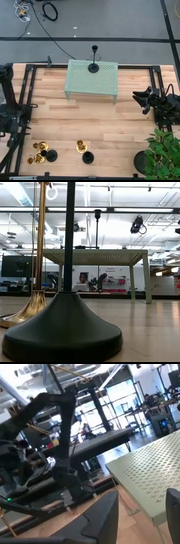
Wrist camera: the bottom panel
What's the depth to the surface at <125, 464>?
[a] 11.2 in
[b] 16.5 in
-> b
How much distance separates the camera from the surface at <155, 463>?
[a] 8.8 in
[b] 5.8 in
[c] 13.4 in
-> c
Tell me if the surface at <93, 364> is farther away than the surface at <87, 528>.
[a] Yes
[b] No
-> a
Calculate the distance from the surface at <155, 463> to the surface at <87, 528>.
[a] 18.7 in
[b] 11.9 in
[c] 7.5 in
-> b
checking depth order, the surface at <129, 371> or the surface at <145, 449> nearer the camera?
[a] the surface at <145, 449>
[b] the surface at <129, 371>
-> a
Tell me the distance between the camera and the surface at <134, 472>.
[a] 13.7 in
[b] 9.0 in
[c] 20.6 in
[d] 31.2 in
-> a
